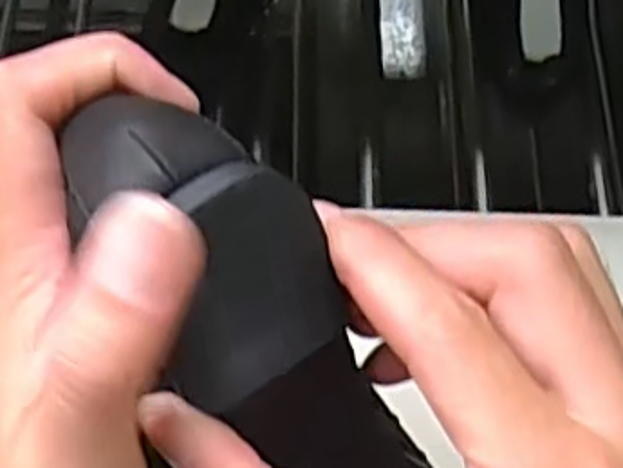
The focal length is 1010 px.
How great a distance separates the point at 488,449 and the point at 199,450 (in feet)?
0.22

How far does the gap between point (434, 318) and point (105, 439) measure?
7.7 cm

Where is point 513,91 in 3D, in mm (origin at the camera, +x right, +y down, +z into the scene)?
(115, -81, 601)

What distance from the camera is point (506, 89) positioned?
23.80 inches

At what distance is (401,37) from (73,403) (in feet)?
2.53

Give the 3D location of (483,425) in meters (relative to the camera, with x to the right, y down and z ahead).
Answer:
(0.037, 0.041, 0.218)

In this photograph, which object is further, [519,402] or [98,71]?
[98,71]

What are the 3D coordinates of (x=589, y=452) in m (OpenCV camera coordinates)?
(0.058, 0.046, 0.214)

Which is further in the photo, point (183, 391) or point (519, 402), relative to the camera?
point (183, 391)

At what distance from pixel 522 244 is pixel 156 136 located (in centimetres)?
8.7

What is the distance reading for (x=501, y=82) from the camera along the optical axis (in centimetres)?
60.8

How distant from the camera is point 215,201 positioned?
219 mm

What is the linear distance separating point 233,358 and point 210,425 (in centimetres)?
1.9

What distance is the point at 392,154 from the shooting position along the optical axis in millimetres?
843

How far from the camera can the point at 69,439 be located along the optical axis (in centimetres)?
20.5

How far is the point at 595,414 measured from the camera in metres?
0.23

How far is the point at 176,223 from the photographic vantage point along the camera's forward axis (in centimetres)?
20.1

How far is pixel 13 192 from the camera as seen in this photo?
0.787 feet

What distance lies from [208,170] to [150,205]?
0.099ft

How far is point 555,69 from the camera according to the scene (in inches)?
24.03
